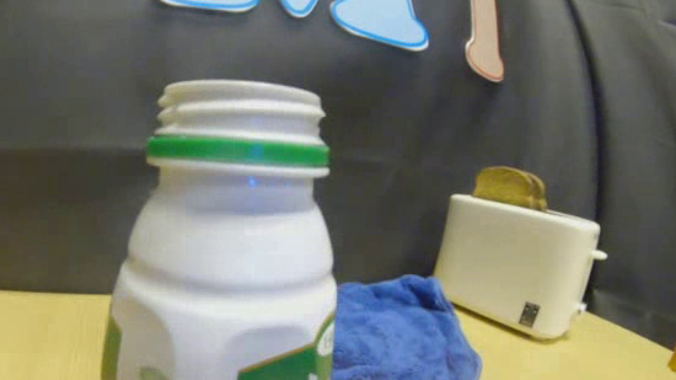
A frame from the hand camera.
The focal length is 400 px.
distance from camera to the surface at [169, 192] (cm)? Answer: Looks like 7.8 centimetres.
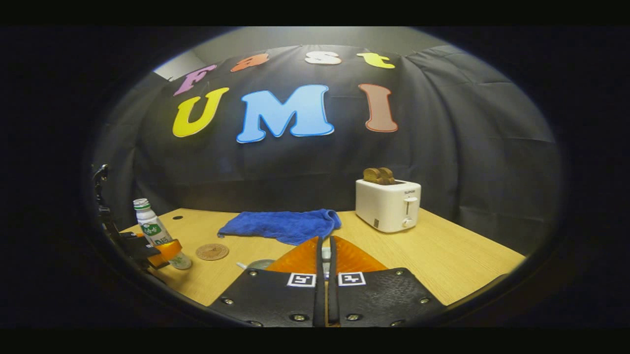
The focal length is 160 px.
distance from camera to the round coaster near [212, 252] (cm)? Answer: Looks like 32.4 centimetres.
